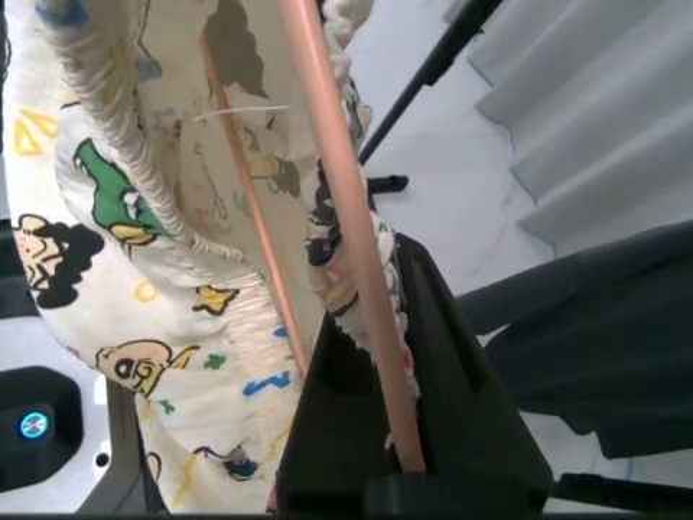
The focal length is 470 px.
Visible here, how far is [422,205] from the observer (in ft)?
4.394

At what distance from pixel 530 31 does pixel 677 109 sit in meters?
0.520

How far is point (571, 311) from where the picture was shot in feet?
1.699

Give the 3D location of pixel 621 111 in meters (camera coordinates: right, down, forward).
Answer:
(0.696, -0.375, 1.168)

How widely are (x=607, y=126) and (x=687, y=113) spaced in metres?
0.208

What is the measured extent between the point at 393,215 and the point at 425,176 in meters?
0.183

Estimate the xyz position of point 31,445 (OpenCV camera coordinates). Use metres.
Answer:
(-0.198, 0.117, 0.286)

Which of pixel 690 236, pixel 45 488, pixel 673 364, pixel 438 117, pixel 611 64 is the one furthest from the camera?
pixel 438 117

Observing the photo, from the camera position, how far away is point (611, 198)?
3.991 feet

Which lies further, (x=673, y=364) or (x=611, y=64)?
(x=611, y=64)

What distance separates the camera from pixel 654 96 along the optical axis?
1.095 m

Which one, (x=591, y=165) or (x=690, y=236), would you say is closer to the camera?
(x=690, y=236)

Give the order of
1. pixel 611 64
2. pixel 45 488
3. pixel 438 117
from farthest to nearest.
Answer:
1. pixel 438 117
2. pixel 611 64
3. pixel 45 488

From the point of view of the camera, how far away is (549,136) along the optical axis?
1.364 metres

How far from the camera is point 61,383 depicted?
11.65 inches

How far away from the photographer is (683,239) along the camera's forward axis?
1.258ft

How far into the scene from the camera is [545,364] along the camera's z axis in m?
0.608

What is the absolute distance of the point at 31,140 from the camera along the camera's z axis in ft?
0.695

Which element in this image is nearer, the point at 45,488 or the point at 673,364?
the point at 45,488

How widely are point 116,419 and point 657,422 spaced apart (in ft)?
2.240

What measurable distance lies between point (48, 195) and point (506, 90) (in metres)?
1.484

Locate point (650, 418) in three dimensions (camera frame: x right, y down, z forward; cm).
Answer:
(41.6, 21.7, 63.0)

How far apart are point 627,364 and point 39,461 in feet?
1.884
